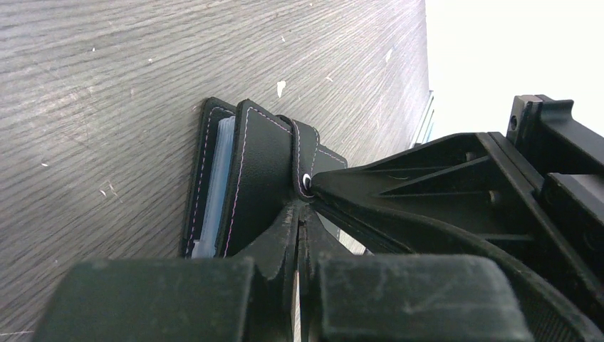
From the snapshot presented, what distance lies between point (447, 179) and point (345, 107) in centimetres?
14.2

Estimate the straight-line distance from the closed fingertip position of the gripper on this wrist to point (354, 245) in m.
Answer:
0.148

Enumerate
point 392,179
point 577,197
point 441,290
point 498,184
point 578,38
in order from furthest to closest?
point 578,38, point 392,179, point 498,184, point 577,197, point 441,290

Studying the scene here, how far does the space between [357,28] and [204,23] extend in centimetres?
18.2

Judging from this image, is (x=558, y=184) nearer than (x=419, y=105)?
Yes

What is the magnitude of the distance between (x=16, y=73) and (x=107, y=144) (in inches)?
1.04

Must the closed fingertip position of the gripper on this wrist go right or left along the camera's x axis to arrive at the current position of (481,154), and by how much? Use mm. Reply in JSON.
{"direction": "right", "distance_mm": 76}

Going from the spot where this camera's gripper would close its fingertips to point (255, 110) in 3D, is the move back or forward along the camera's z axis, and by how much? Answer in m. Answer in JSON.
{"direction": "back", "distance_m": 0.025}

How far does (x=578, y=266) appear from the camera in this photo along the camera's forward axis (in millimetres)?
69

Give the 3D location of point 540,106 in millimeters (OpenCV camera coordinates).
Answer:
(88, -24, 112)

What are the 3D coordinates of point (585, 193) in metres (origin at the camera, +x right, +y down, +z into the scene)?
(0.072, 0.005, 0.077)

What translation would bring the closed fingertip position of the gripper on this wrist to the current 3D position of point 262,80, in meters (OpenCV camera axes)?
(-0.018, -0.065, 0.007)

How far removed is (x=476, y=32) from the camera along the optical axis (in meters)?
0.561

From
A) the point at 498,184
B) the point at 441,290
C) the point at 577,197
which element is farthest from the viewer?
the point at 498,184

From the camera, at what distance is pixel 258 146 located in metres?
0.125

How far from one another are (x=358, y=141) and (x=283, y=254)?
213mm

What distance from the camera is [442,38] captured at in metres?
0.587

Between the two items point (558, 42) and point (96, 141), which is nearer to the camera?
point (96, 141)

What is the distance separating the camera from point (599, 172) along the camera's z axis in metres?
0.086

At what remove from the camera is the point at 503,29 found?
54.2 centimetres

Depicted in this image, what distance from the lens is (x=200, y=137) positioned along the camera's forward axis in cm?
12.3

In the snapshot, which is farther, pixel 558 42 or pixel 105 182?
pixel 558 42

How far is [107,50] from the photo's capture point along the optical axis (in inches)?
3.62

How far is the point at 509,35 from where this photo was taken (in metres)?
0.545

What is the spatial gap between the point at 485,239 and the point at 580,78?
65.6 centimetres

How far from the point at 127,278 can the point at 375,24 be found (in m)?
0.333

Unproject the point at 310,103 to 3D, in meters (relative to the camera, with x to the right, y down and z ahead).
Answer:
(0.006, -0.045, 0.201)
